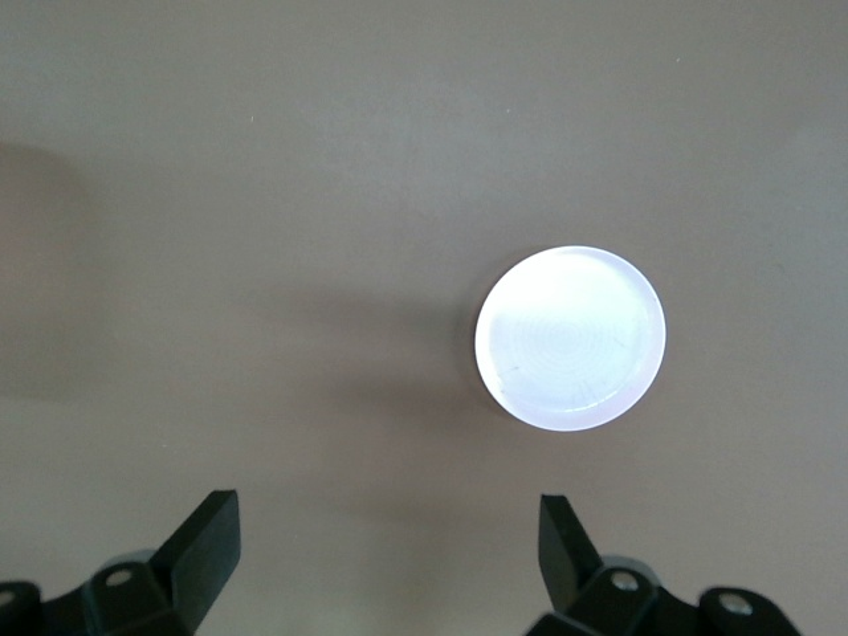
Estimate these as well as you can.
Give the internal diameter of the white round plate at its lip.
approximately 17.0 centimeters
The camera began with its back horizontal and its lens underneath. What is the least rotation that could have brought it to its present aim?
approximately 11 deg
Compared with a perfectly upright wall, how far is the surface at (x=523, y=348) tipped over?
approximately 88 deg
